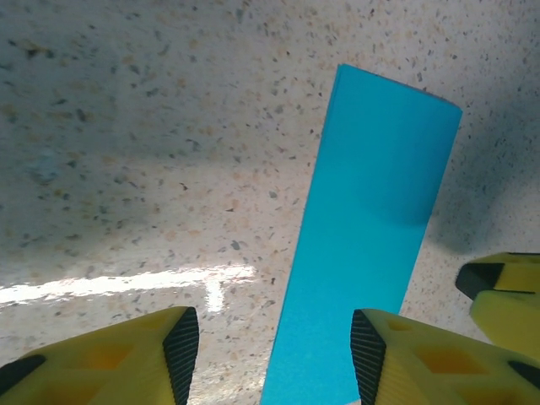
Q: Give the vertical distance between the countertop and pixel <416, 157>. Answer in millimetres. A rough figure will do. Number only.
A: 0
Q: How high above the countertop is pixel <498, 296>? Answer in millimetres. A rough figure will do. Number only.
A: 60
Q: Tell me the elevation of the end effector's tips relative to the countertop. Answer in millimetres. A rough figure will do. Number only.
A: 49
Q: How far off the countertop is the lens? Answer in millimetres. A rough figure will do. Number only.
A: 115
